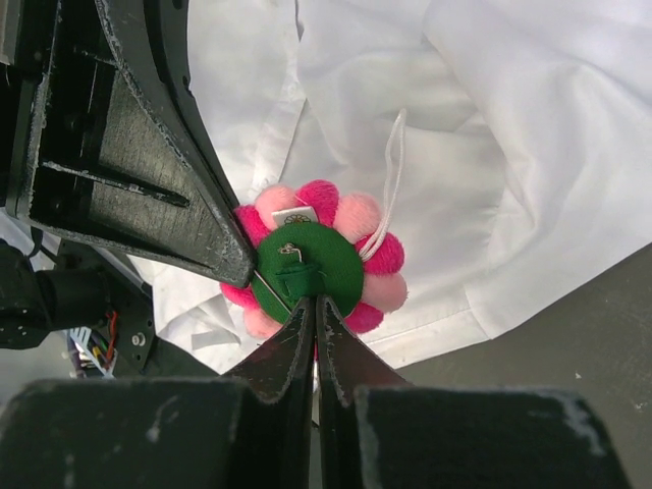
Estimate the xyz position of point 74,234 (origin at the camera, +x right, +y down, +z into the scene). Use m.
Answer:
(-0.090, -0.005, 0.142)

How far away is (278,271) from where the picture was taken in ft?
0.473

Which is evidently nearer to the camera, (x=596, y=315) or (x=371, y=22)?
(x=596, y=315)

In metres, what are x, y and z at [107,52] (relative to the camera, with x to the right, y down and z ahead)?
(-0.072, -0.065, 0.130)

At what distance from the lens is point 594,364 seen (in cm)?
21.7

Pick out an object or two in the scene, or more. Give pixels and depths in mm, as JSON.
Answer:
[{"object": "pin clasp", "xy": [289, 249], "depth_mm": 141}]

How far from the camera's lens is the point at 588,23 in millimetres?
211

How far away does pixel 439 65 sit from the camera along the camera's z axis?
0.802ft

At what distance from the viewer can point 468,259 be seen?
0.227 meters

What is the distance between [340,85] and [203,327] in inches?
9.14

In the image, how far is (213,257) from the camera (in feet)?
0.479

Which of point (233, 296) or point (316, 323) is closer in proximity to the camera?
point (316, 323)

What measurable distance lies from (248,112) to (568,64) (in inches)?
9.13

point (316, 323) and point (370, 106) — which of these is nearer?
point (316, 323)

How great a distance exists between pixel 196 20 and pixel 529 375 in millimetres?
395

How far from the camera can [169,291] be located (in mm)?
352

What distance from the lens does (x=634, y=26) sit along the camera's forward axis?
0.203 metres

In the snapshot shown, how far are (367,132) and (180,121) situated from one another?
146 mm
